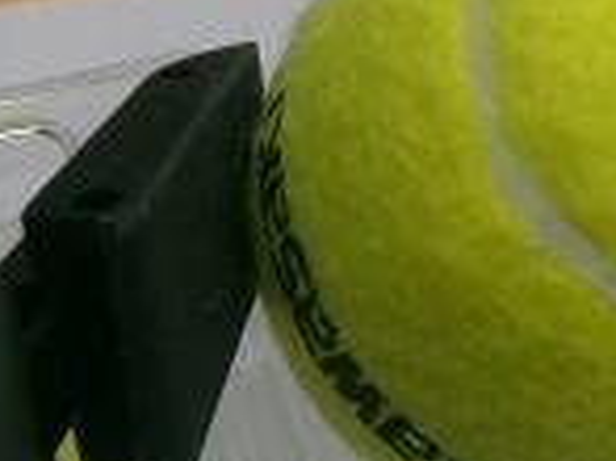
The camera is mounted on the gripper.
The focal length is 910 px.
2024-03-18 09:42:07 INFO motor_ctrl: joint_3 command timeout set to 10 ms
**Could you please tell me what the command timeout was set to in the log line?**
10 ms

**What distance separates the point at <165, 182> from the camera?**
~86 mm

**Of the point at <215, 224> and the point at <257, 358>, which lies nearer to the camera?**
the point at <215, 224>

**What depth would a depth sensor at the camera report for the ball located at <580, 199>?**
~73 mm

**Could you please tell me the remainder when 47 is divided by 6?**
5

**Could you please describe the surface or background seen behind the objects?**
A pale, whitish surface

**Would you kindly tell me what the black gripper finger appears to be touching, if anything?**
A yellow-green tennis ball

**What's the distance to the point at <303, 203> from the camera position?**
~89 mm

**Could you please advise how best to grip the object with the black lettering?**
Close the fingers around its middle with gentle, even pressure so it doesn't roll away.

